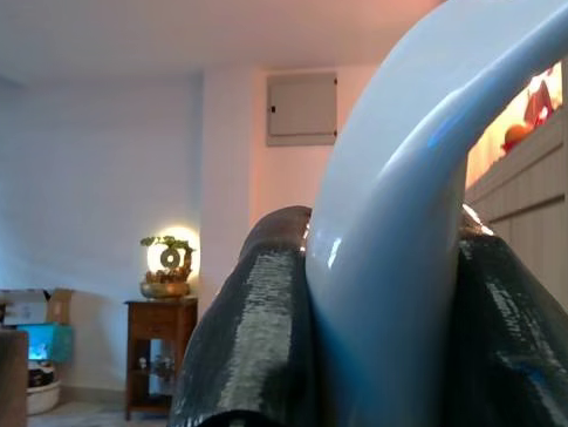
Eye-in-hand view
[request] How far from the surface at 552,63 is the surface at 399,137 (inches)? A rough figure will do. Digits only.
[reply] 1
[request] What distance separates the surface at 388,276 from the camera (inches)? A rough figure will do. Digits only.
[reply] 2
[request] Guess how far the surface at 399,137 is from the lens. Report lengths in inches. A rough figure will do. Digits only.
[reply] 2
